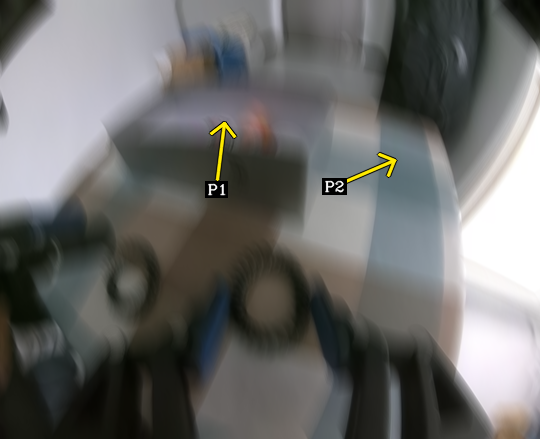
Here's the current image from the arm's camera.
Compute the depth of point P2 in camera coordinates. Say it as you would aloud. seven inches
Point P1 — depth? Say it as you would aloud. nine inches
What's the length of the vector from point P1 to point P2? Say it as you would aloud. seven inches
